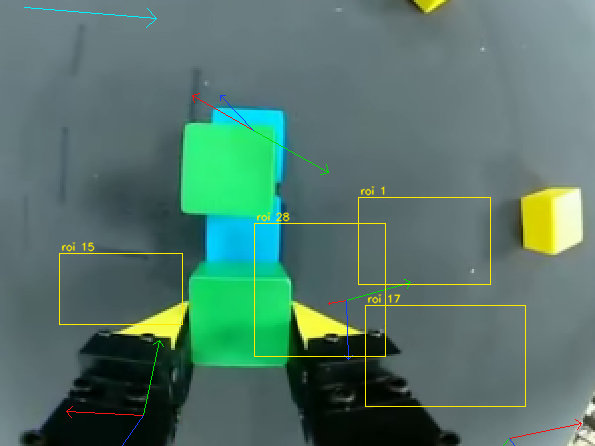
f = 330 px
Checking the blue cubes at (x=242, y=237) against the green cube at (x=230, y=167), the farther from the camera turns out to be the blue cubes.
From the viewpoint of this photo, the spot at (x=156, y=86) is 15.4 centimeters away.
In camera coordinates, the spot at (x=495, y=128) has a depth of 16.2 centimeters.
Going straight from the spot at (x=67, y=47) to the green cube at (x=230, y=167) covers 15.9 centimeters.
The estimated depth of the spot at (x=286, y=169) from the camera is 16.0 centimeters.
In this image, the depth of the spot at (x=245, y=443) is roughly 17.4 centimeters.
